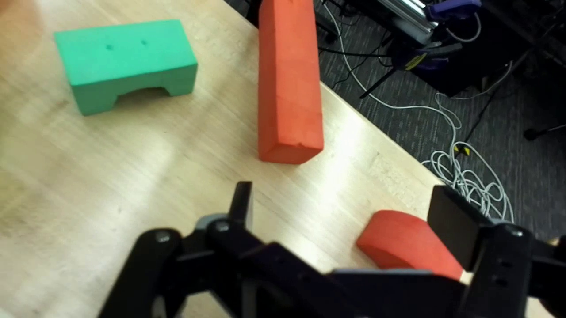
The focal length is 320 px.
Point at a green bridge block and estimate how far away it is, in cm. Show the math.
Pixel: (128, 62)
Endpoints: (65, 75), (191, 47)
Size in pixels = sqrt((191 - 65)**2 + (75 - 47)**2) = 129 px
True size ~ 7.4 cm
Depth = focal length * true size / size in pixels = 320 * 7.4 / 129 = 18.4 cm
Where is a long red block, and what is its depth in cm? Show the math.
Pixel: (294, 79)
Endpoints: (258, 82), (320, 82)
Size in pixels = 320 - 258 = 62 px
True size ~ 5.0 cm
Depth = focal length * true size / size in pixels = 320 * 5.0 / 62 = 25.8 cm
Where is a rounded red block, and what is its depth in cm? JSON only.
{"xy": [398, 241], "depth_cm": 23.3}
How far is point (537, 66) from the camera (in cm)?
250.9
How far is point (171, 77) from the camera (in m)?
0.213
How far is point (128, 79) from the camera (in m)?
0.195
